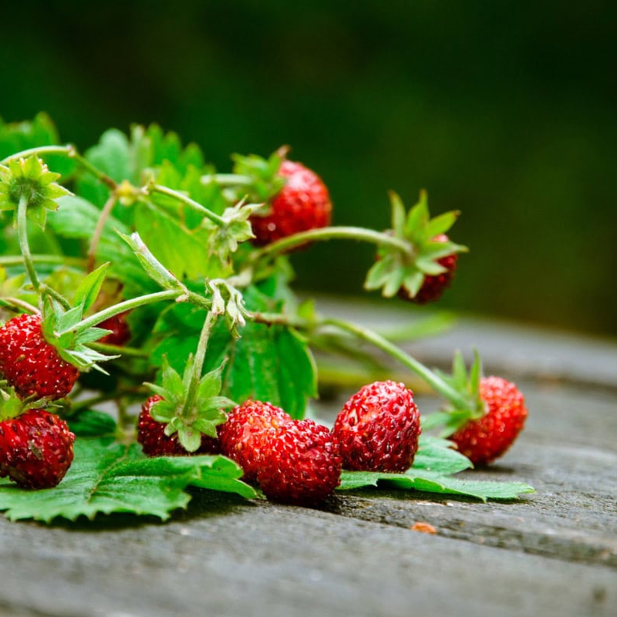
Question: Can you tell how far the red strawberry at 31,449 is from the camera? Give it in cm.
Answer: Somewhere near 23.8 cm.

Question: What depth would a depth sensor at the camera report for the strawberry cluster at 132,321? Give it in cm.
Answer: I'd estimate 29.5 cm.

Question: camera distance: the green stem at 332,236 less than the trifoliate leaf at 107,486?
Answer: no

